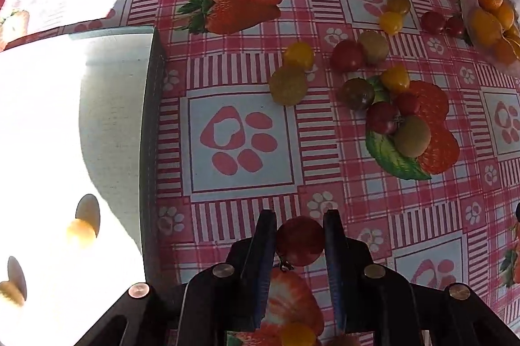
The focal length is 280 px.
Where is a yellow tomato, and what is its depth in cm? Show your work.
Pixel: (298, 55)
Edge pixels: (285, 49), (313, 59)
Apparent size = √((313 - 285)² + (59 - 49)²) = 30 px
Actual size ≈ 2.0 cm
Distance = focal length × actual size / apparent size = 280 × 2.0 / 30 = 18.7 cm
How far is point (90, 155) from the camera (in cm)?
14.6
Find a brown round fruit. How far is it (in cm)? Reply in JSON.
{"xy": [411, 138], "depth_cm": 17.4}
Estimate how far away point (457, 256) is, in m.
0.182
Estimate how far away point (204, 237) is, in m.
0.155
